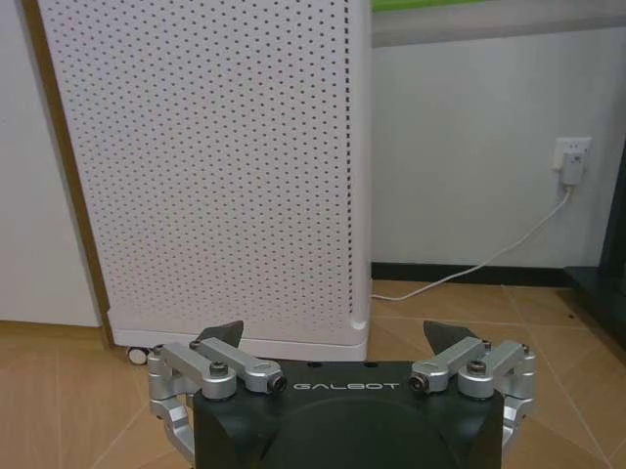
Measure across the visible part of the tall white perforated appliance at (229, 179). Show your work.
True span ~ 53.6 cm
Endpoints: (81, 179), (368, 179)
Apparent span = 368 - 81 = 287 px
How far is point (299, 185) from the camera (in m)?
0.65
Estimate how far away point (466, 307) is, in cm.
104.9
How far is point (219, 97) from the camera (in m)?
0.62
